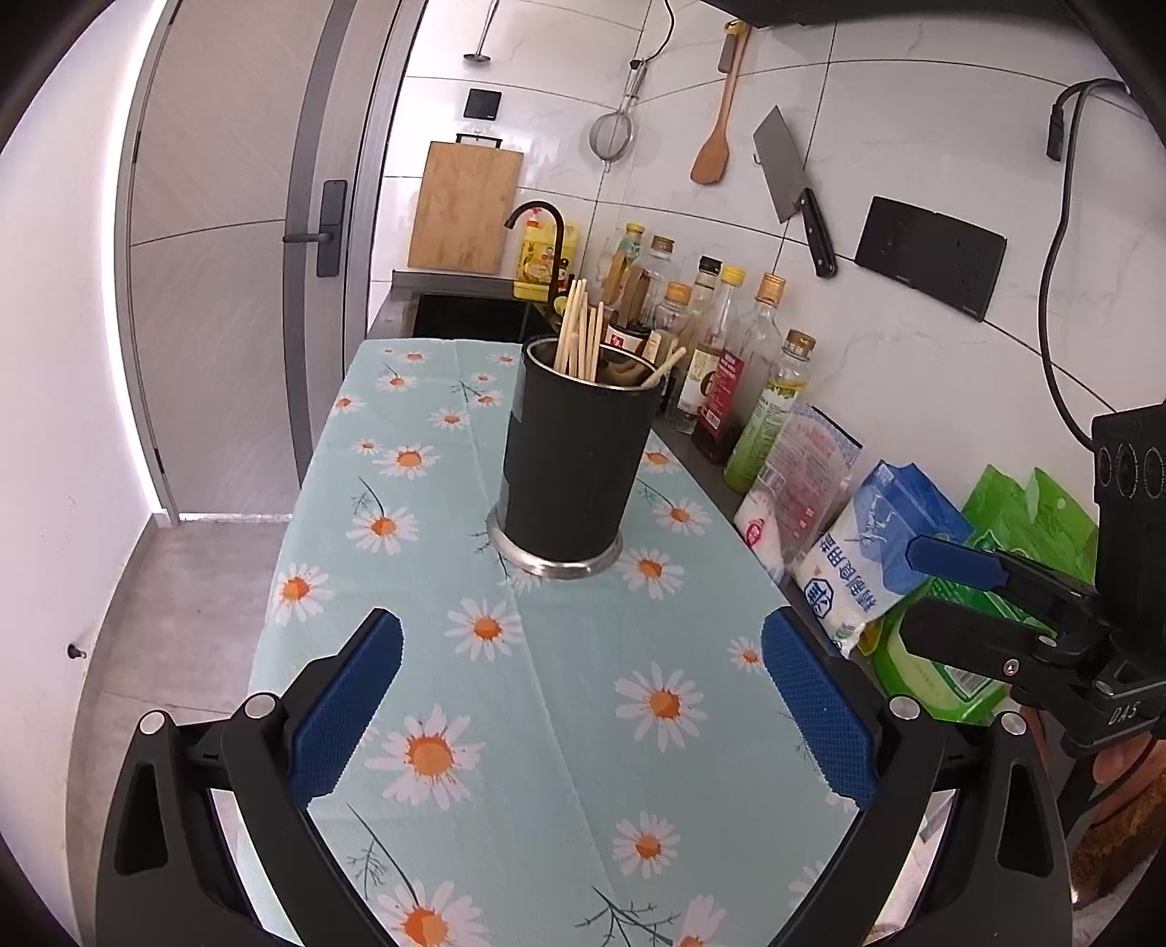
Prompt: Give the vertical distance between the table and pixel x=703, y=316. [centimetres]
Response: 16.5 cm.

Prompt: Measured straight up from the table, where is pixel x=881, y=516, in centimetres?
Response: 10.9 cm.

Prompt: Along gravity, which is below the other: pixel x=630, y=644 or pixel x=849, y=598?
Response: Pixel x=630, y=644.

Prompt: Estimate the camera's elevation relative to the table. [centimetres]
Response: 26.3 cm.

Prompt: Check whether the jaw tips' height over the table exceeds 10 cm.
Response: Yes.

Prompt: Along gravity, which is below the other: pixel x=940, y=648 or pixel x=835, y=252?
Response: Pixel x=940, y=648.

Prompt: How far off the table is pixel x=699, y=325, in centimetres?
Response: 15.1 cm.

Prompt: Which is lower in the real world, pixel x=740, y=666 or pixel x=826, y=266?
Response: Pixel x=740, y=666.

